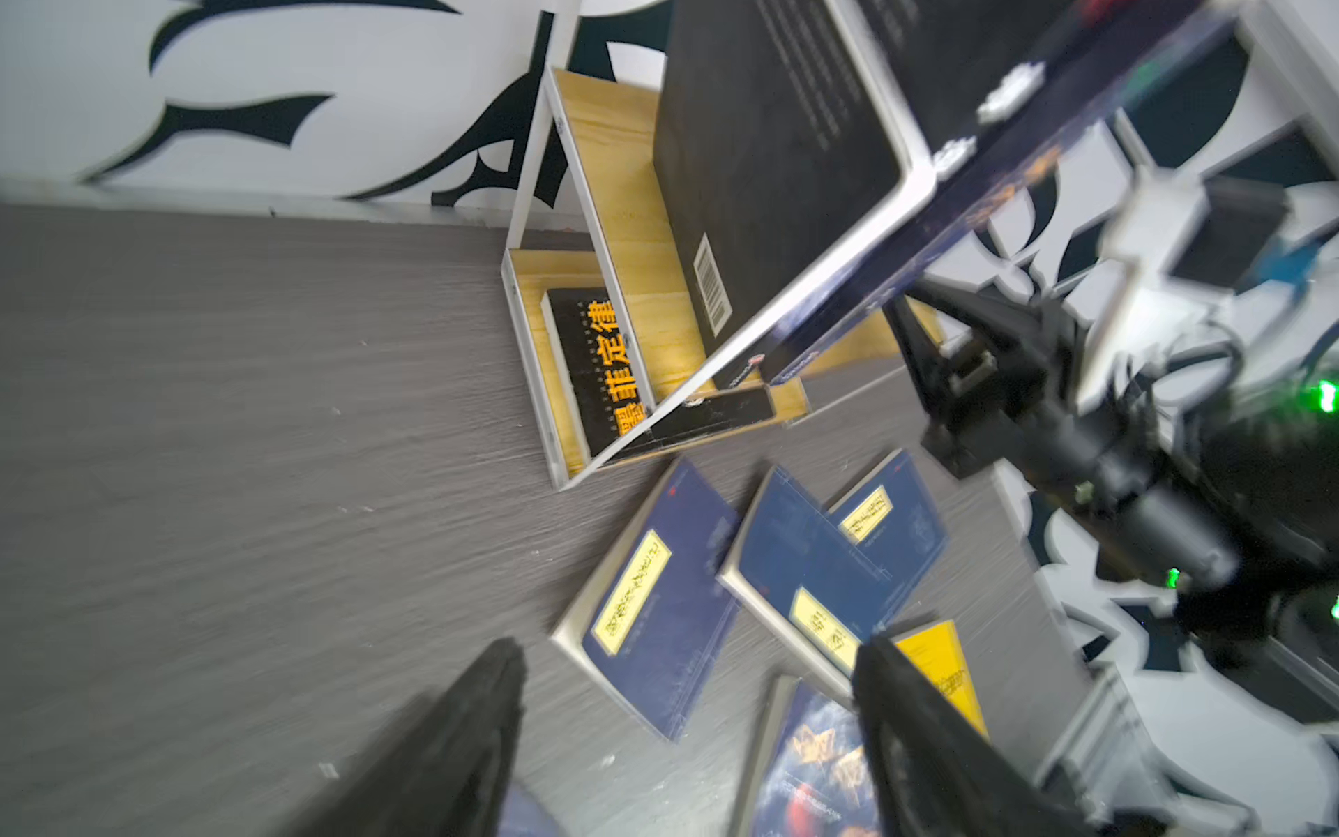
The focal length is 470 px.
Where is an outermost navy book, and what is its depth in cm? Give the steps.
Pixel: (644, 626)
Edges: (609, 692), (737, 514)
Apparent span = √((737 - 609)² + (692 - 514)²) = 219 px
Real span ≈ 19.0 cm
Distance = focal length × real span / apparent span = 470 × 19.0 / 219 = 40.8 cm
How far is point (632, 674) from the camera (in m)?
0.368
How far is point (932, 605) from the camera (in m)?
0.581
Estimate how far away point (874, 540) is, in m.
0.556
